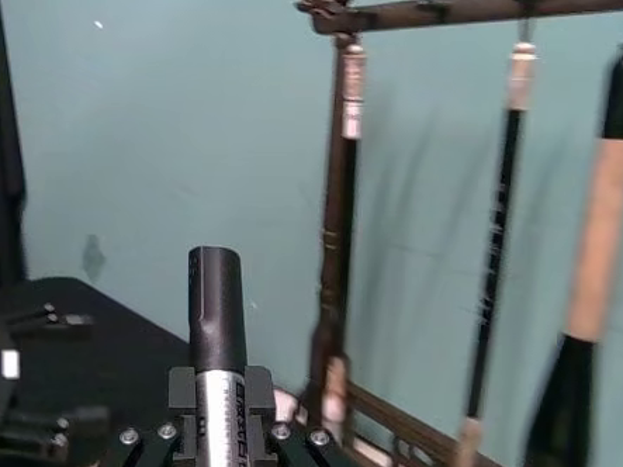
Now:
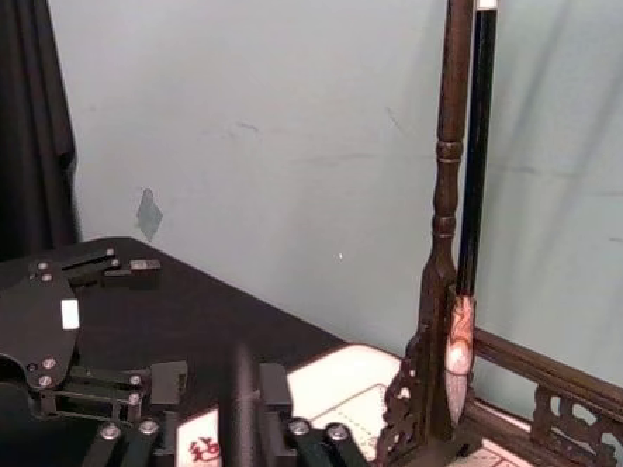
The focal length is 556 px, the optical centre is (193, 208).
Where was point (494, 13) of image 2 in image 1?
[356, 141]
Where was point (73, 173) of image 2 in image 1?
[23, 212]
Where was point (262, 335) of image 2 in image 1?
hidden
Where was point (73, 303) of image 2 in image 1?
[13, 354]
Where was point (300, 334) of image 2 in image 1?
hidden
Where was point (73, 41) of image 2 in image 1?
[30, 90]
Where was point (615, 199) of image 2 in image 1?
[465, 278]
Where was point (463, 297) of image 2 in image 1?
[336, 358]
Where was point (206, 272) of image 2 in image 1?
[143, 315]
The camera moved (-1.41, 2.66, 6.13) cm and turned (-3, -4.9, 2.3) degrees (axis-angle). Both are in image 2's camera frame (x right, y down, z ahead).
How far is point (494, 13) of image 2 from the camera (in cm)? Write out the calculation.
Match in image 1: (356, 141)
Lens distortion: small
Without the rotation = (356, 141) rotated by (3, 4.9, -2.3) degrees = (407, 101)
Parallax in y = 101 - 13 = 88 px
Pixels from centre = 101 - 208 = -107 px
Depth = (focal length * move down - pixels from centre * move ahead) / parallax = (556 * 2.66 - (-107) * 6.13) / 88 = (1478.96 - (-655.91)) / 88 = 2134.87 / 88 = 24.3 cm
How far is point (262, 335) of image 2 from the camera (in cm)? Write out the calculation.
Match in image 1: hidden, so can't triangulate
Depth: about 51.5 cm
